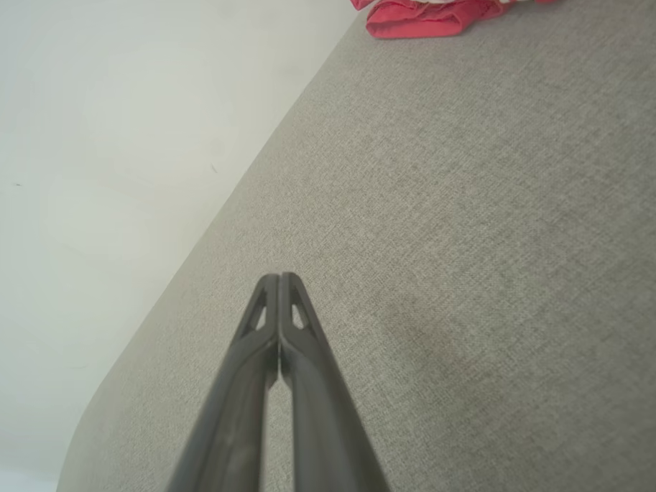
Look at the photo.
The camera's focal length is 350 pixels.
Say whether the spot at x=412, y=357 is located less than 6.8 cm from the camera that shot this. No.
From the camera's viewpoint, is the spot at x=393, y=278 closer in than the spot at x=448, y=118? Yes.
In terms of depth, which comes first from the camera: the spot at x=495, y=235 or the spot at x=473, y=42? The spot at x=495, y=235, by the look of it.
So how far away from us is the spot at x=578, y=281 in this picture? It's roughly 12.7 cm from the lens.
Between the spot at x=412, y=357 and the spot at x=473, y=42, what's the distance? About 19.5 cm.
Give the depth of the spot at x=342, y=281 relative to the camera. The depth is 21.0 cm.
